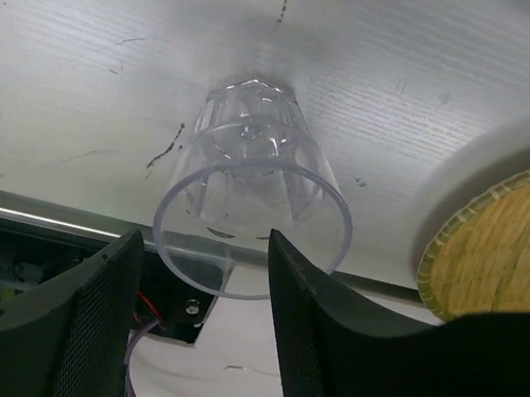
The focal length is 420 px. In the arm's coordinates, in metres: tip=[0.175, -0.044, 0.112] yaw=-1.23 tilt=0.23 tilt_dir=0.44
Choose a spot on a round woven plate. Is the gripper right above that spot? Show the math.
Round woven plate: pixel (507, 249)
Going straight down, the gripper lands at: (214, 113)
Offset right in the picture ≈ 0.205 m
Offset up in the picture ≈ -0.104 m
Picture right, in the arm's axes = (cos(yaw), sin(yaw)) = (cos(-1.23), sin(-1.23)) = (0.334, -0.942)
Picture up, in the arm's axes = (-sin(yaw), cos(yaw)) = (0.942, 0.334)
Move = offset right * picture right + offset up * picture up = 0.205 * (0.334, -0.942) + (-0.104) * (0.942, 0.334) = (-0.029, -0.228) m
Goal = tip + move = (0.175, -0.044) + (-0.029, -0.228) = (0.146, -0.272) m
Length of the move = sqrt((-0.029)^2 + (-0.228)^2) = 0.230 m
Lined up (within 0.02 m)? 0.230 >= 0.02, so no
